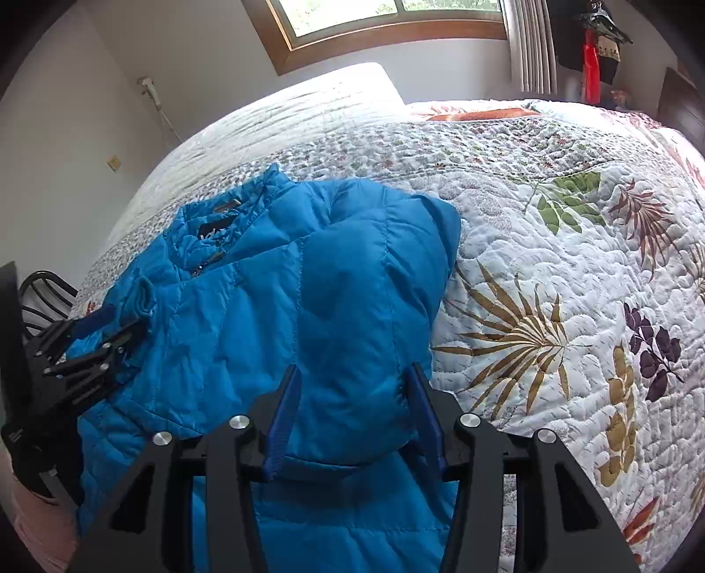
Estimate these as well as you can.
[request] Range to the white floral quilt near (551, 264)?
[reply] 162 millimetres.
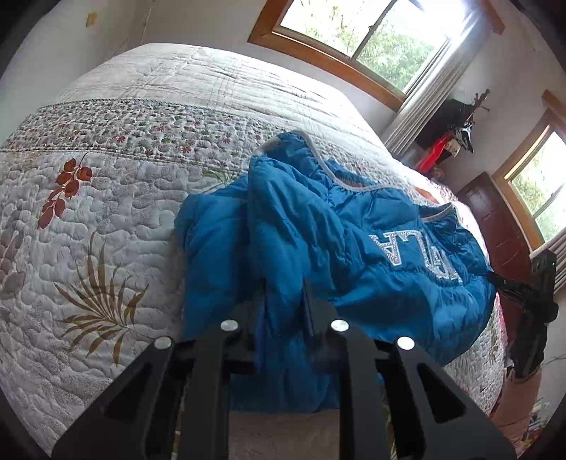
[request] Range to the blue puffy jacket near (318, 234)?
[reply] 144 millimetres.
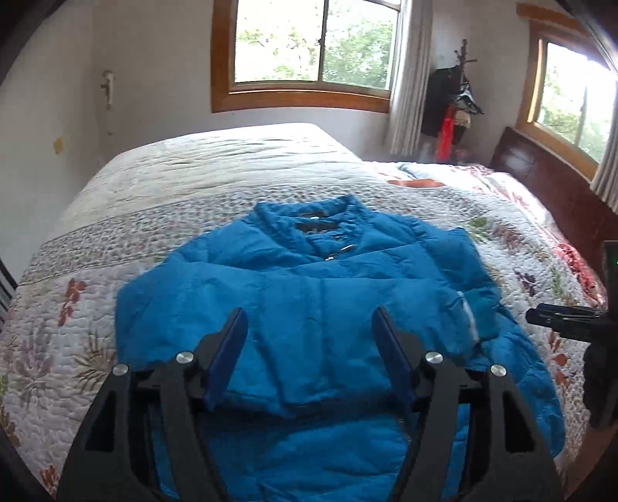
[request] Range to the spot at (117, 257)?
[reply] 317 millimetres.
